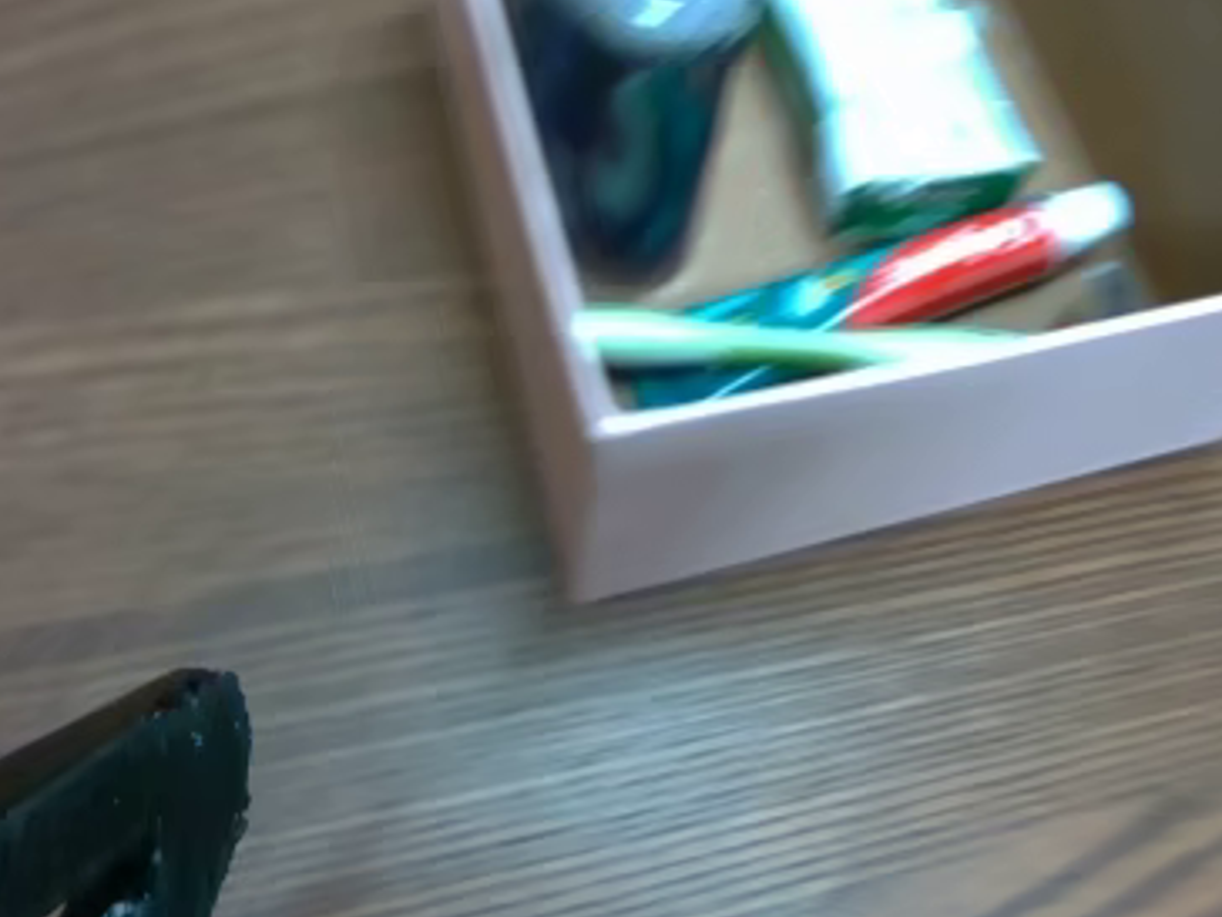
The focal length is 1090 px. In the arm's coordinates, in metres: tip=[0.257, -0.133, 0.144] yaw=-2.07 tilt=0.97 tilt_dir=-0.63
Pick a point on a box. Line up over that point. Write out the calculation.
Box: pixel (1216, 82)
Going straight down, the gripper lands at: (608, 857)
Error right in the picture ≈ 0.136 m
Error up in the picture ≈ 0.181 m
Picture right, in the arm's axes = (cos(yaw), sin(yaw)) = (cos(-2.07), sin(-2.07)) = (-0.479, -0.878)
Picture up, in the arm's axes = (-sin(yaw), cos(yaw)) = (0.878, -0.479)
Move = error right · picture right + error up · picture up = 0.136 · (-0.479, -0.878) + 0.181 · (0.878, -0.479) = (0.094, -0.206) m
Goal = tip + move = (0.257, -0.133) + (0.094, -0.206) = (0.351, -0.339) m
Length of the move = √(0.094² + (-0.206)²) = 0.226 m
Lined up already (within 0.02 m)? 0.226 ≥ 0.02, so no
